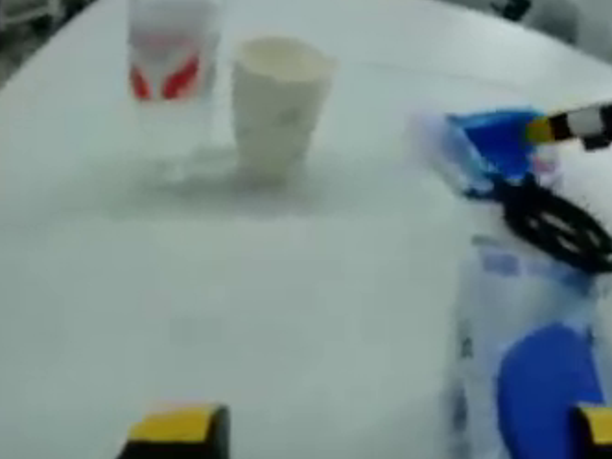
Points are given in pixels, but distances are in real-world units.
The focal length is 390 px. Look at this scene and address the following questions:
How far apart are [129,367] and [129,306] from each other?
3.4 cm

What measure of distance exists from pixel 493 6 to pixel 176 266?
260.8 cm

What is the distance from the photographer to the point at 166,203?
0.24 metres

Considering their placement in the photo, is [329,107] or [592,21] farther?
[592,21]

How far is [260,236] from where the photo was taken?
9.10 inches

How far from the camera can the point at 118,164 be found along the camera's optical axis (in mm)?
262

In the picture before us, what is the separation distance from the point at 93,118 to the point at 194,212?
162 millimetres

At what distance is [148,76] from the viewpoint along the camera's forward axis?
196mm

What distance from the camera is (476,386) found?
165 millimetres

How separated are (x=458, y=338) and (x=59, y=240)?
243 millimetres

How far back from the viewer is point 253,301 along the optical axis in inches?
7.87

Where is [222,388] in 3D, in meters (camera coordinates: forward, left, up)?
(0.165, 0.040, -0.070)

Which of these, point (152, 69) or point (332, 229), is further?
point (332, 229)

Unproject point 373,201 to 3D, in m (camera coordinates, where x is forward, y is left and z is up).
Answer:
(0.267, -0.046, 0.019)

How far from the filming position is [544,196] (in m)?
0.29

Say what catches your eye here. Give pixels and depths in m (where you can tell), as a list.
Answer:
- white table (102,299): 0.187 m
- coiled black cable (561,229)
- blue tissue pack (474,146): 0.295 m
- red label (172,58): 0.191 m
- blue-and-white plastic package (544,389): 0.166 m
- paper cup (279,104): 0.218 m

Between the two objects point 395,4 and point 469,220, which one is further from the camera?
point 395,4

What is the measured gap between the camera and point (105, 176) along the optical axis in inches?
9.95
